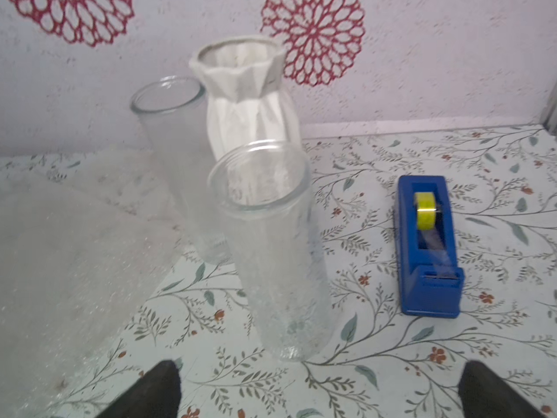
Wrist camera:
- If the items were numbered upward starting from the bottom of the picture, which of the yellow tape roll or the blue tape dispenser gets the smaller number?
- The blue tape dispenser
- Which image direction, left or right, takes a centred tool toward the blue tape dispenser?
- Right
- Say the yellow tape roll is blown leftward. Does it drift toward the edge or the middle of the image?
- The middle
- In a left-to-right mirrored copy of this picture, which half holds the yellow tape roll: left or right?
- Left
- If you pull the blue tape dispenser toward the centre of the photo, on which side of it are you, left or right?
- Left
